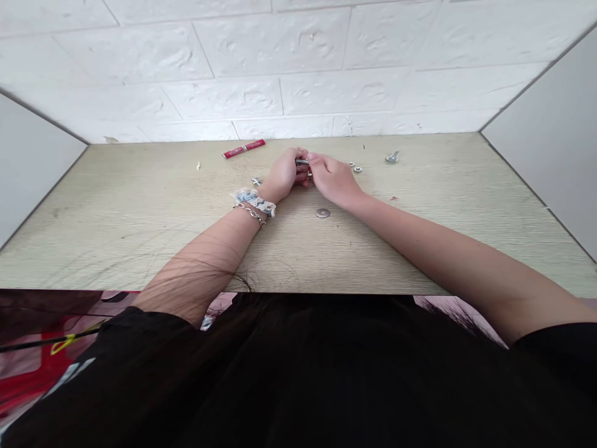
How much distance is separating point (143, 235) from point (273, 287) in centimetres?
23.8

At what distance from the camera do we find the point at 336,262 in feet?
0.89

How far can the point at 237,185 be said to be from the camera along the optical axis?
1.167 ft

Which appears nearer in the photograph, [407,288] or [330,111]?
[407,288]

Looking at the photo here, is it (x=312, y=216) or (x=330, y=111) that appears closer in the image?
(x=312, y=216)

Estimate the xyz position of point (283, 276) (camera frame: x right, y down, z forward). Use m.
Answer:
(-0.020, 0.092, 0.261)

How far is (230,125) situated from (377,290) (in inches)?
18.47

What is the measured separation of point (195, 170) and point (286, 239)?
268mm

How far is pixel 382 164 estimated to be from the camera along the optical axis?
1.239 feet

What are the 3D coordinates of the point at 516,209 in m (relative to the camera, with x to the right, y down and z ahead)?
(0.332, -0.029, 0.317)

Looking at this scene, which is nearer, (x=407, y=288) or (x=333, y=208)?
(x=407, y=288)

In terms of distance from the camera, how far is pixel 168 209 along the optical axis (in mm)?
332

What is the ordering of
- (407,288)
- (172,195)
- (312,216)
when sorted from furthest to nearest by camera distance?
(172,195), (312,216), (407,288)

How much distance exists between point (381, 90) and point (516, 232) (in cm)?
35.4

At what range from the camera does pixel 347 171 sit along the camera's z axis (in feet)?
0.94

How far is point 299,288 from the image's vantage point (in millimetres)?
252

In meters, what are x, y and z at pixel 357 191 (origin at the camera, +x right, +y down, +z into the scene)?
(0.082, -0.059, 0.279)

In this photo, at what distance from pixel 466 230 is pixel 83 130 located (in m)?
0.79

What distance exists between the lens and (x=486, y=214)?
0.31m

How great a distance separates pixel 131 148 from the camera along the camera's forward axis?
42.9 centimetres

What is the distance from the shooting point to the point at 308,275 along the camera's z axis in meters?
0.26

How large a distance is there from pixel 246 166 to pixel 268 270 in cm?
26.7

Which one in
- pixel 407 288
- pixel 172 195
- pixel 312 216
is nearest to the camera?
pixel 407 288
